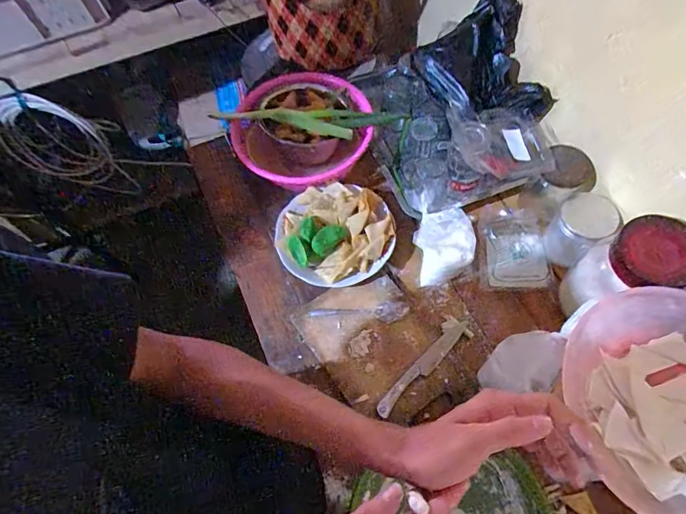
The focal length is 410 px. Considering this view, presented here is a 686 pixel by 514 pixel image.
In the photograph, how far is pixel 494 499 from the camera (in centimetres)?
52.8

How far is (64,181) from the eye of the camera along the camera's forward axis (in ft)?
4.244

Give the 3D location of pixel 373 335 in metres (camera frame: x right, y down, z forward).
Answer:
(0.052, 0.128, 0.651)

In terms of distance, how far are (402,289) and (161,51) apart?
3.431ft

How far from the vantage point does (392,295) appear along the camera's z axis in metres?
0.678

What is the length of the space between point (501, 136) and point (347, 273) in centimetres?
35.4

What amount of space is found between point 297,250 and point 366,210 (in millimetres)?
145

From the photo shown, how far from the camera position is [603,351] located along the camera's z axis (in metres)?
0.387

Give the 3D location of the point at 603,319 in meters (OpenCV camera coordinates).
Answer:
(0.266, 0.064, 0.394)

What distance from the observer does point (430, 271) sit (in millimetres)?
676

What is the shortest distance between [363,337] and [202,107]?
1140 millimetres

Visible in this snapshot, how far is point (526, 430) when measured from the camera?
0.268 meters

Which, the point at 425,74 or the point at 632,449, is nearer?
the point at 632,449

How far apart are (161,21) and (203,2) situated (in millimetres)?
119

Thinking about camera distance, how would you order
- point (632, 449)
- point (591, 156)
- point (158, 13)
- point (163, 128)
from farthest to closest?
point (163, 128) > point (158, 13) > point (591, 156) > point (632, 449)

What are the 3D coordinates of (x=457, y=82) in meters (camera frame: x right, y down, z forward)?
(0.213, -0.318, 0.763)

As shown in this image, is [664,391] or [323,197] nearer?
[664,391]

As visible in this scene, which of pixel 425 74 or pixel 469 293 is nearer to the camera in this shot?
pixel 469 293

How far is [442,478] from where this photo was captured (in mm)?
279

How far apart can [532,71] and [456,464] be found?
705 millimetres

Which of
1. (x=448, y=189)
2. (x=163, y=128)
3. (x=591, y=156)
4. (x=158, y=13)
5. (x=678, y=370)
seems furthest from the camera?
(x=163, y=128)

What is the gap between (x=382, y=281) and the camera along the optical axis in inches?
27.30

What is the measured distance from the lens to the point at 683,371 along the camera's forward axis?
0.380 m
